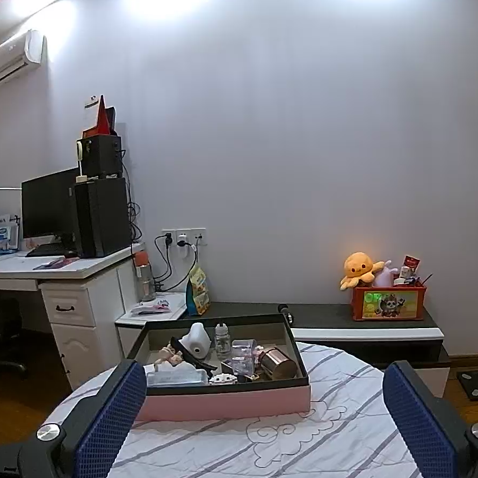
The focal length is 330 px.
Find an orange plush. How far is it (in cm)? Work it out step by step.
Position in the image: (359, 267)
Edge pixels: (353, 287), (368, 256)
Apparent span = sqrt((368 - 353)**2 + (287 - 256)**2) = 34 px
Physical span ~ 15.4 cm
Depth = focal length * physical span / apparent span = 330 * 15.4 / 34 = 149.5 cm
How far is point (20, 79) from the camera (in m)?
1.584
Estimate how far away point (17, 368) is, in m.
1.619
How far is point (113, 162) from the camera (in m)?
1.465
